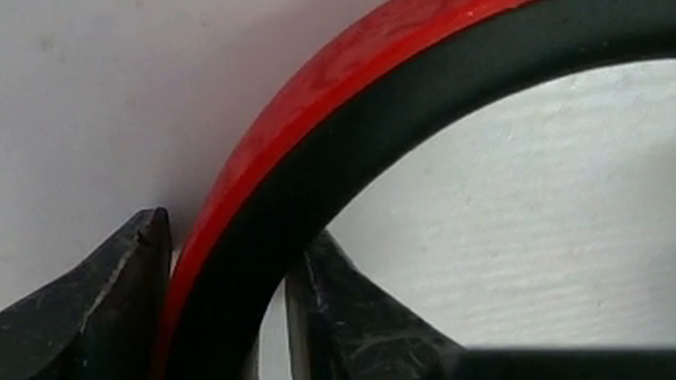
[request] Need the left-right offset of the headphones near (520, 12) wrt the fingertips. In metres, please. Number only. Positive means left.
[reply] -0.040
